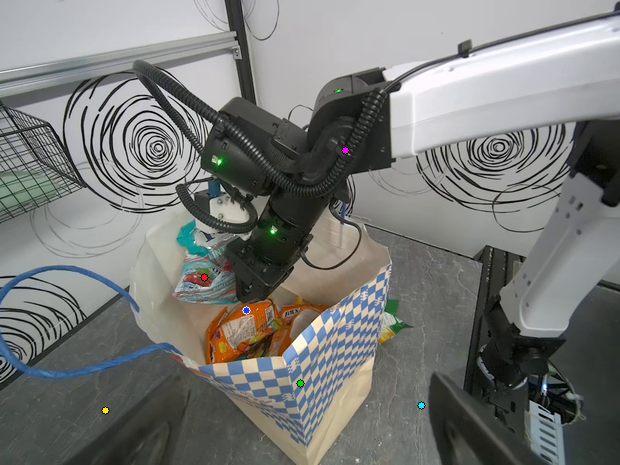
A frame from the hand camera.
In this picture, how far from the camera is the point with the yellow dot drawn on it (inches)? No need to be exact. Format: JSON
{"result_in": 17}
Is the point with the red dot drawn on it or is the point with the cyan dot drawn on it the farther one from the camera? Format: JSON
{"result": "point with the cyan dot drawn on it"}
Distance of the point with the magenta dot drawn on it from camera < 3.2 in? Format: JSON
{"result": false}
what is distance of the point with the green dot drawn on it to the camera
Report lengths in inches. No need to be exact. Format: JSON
{"result_in": 9}
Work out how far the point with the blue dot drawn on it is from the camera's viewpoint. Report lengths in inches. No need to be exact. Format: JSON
{"result_in": 17}
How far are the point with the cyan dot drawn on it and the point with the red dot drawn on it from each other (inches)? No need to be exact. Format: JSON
{"result_in": 15}
